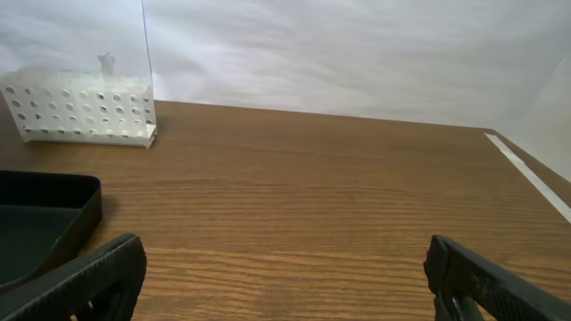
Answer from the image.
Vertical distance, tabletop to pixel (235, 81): 5.2 cm
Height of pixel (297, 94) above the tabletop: 3.7 cm
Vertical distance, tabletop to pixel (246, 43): 12.8 cm
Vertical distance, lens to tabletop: 24.9 cm
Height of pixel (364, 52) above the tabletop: 13.7 cm
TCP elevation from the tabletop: 17.2 cm
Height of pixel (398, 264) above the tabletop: 0.0 cm
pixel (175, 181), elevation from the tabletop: 0.0 cm
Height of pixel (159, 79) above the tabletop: 4.2 cm
